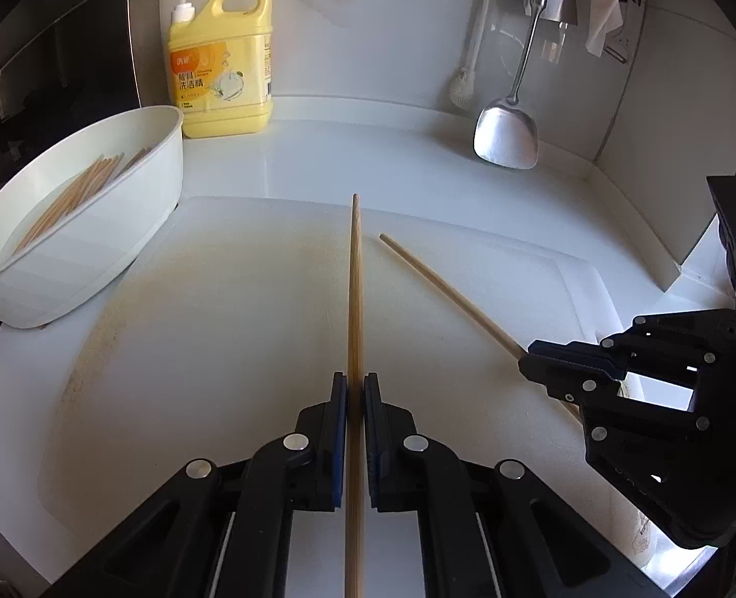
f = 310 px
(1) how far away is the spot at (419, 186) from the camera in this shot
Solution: ~0.296 m
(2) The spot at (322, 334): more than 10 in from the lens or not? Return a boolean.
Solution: False
